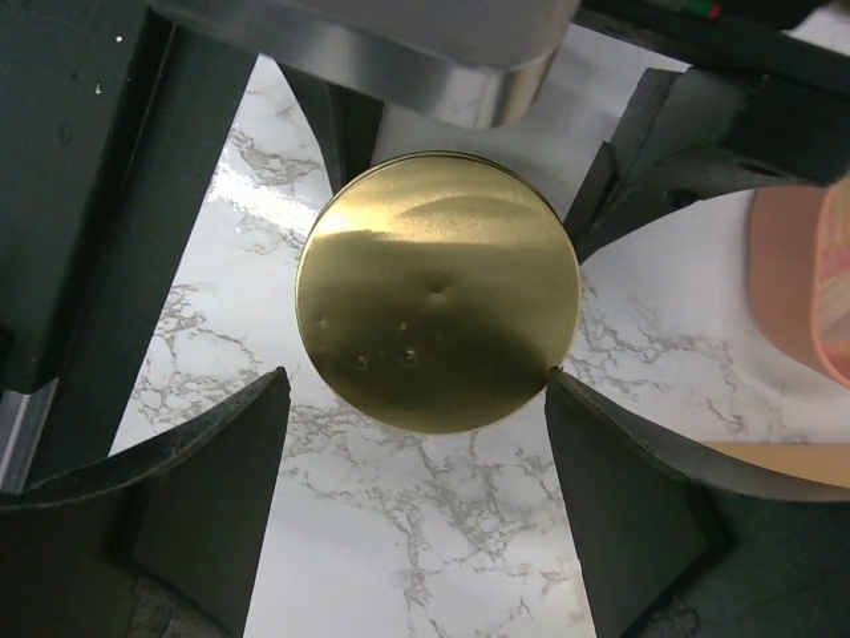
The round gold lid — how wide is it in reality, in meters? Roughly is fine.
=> 0.08 metres
